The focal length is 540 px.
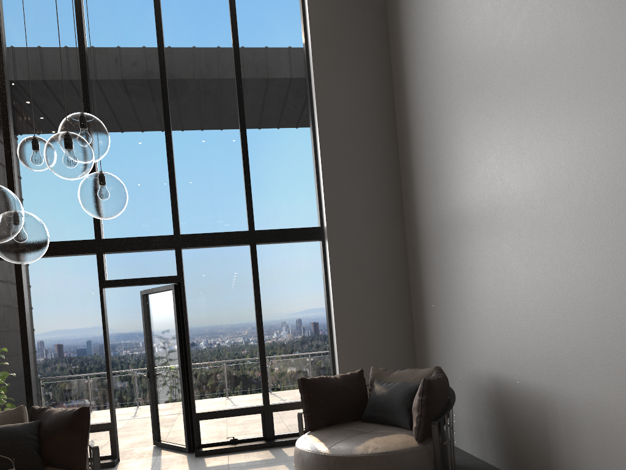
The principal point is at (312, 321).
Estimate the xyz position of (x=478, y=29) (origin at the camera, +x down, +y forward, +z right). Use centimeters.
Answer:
(-238, 435, 134)

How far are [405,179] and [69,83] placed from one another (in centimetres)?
396

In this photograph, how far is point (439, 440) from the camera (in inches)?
169

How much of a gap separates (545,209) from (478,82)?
143 centimetres

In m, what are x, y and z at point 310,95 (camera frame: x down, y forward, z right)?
(-2.71, 6.39, -0.03)

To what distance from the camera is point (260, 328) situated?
6.26m

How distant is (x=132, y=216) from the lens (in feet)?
20.1

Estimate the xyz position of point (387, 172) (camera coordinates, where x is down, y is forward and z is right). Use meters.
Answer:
(-1.78, 6.37, 0.88)

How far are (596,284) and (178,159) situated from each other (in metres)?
4.75

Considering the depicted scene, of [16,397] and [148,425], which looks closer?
[16,397]

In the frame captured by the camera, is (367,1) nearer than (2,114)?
No

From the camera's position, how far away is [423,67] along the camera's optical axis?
5466 mm

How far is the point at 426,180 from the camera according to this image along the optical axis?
5654 mm

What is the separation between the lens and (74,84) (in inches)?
238

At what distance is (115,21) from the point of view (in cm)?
613

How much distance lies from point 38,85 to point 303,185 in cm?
315

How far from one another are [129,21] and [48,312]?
3.45 metres

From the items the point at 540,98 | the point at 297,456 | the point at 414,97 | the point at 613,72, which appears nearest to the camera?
the point at 613,72

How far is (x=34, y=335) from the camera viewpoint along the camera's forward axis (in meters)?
5.95

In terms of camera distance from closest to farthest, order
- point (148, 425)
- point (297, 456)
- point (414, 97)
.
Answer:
point (297, 456) < point (414, 97) < point (148, 425)

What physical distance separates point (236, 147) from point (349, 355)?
9.21ft

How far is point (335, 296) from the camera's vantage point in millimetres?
6249

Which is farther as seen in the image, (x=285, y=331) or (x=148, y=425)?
(x=148, y=425)
